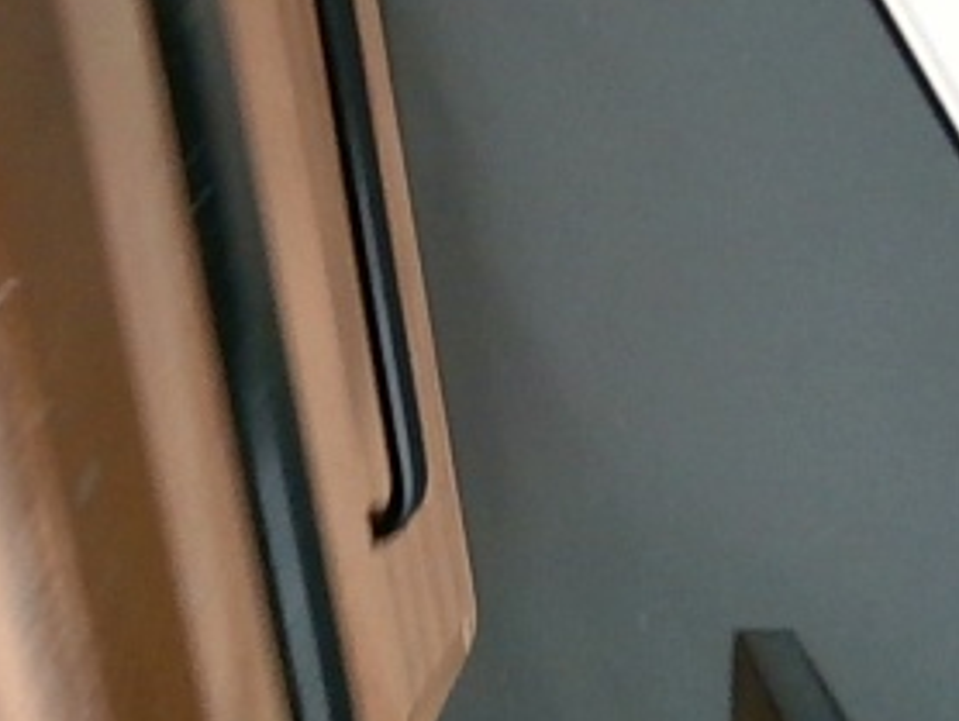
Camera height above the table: 44.1 centimetres
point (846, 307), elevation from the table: 0.0 centimetres
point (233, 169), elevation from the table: 26.6 centimetres
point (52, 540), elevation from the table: 29.0 centimetres
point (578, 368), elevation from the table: 0.0 centimetres
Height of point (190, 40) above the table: 26.5 centimetres
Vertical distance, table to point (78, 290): 26.8 centimetres
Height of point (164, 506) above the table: 26.1 centimetres
